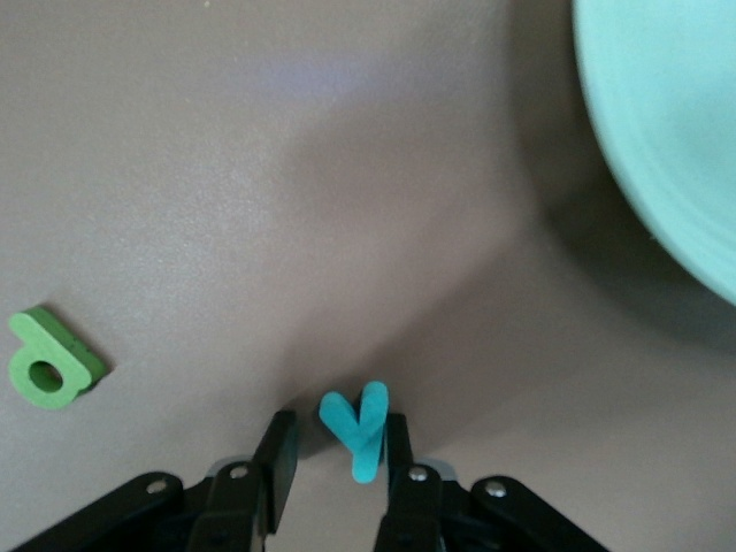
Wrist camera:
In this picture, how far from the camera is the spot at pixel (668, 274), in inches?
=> 5.6
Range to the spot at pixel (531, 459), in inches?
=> 6.3
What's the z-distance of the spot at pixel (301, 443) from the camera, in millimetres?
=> 159
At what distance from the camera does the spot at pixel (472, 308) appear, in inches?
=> 5.8
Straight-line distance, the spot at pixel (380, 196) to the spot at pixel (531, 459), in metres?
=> 0.108
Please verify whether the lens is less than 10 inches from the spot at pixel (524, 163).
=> Yep
